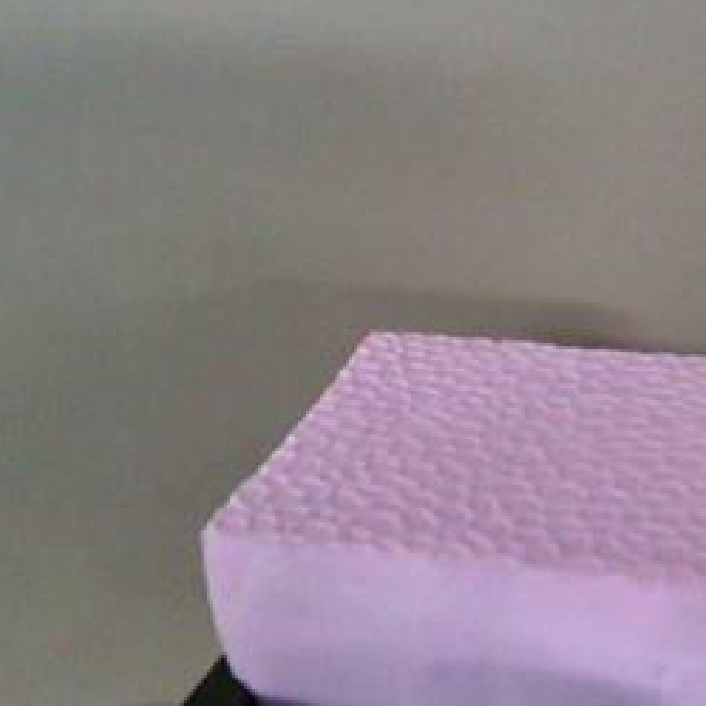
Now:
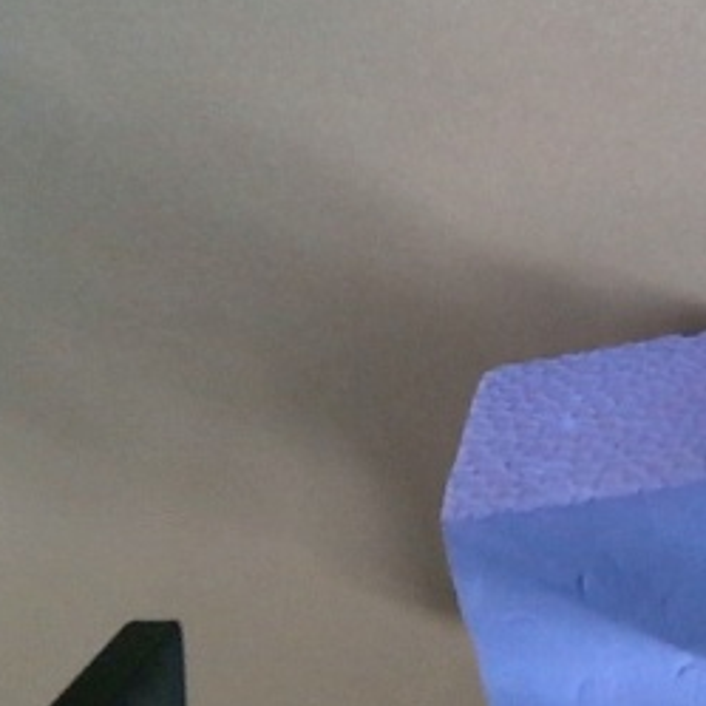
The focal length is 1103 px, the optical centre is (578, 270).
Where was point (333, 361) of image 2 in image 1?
out of view
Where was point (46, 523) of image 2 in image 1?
out of view
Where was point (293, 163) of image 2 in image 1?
out of view
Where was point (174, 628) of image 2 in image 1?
on the gripper
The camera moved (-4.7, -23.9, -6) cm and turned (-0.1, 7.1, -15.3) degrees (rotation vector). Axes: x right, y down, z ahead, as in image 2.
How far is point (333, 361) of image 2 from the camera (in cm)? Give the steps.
Match in image 1: out of view, so can't triangulate
Depth ~ 21.5 cm
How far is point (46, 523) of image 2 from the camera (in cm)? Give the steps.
Match in image 1: out of view, so can't triangulate
Depth ~ 22.8 cm
